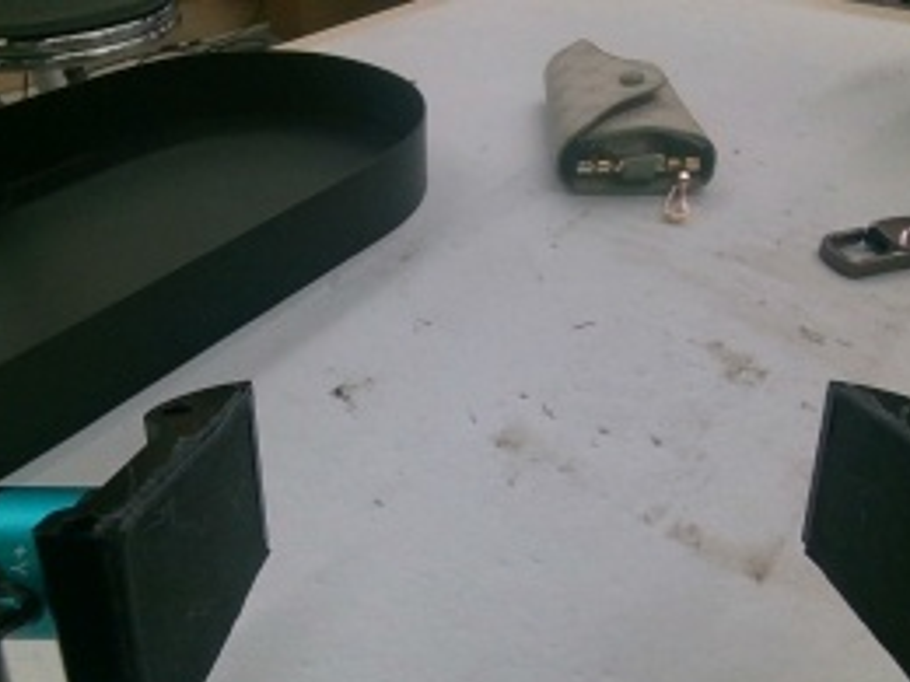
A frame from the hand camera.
- Jaw opening for the key pouch?
- 5.1 cm
